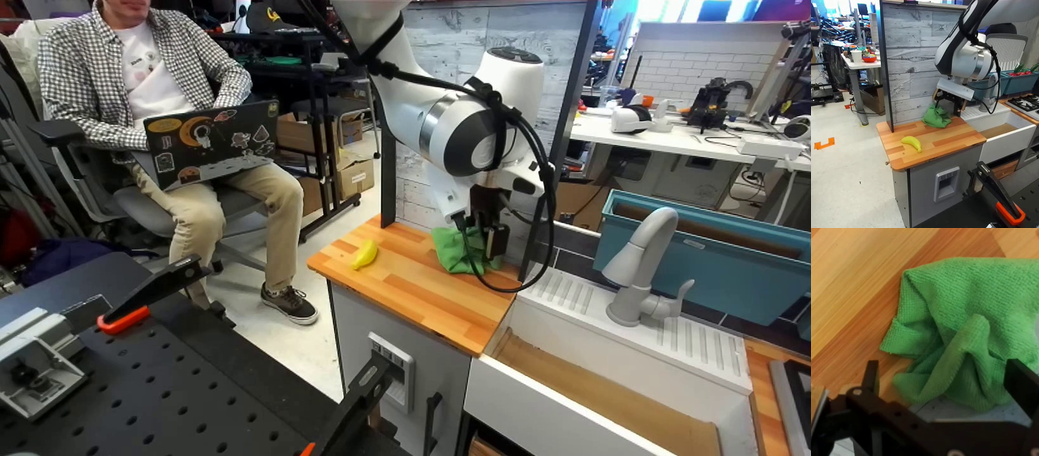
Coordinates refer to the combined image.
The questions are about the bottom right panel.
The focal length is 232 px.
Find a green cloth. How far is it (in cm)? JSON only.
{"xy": [995, 288], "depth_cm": 15.6}
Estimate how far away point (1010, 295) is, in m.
0.15
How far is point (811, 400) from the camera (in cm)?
10.4
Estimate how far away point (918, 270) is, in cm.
16.8
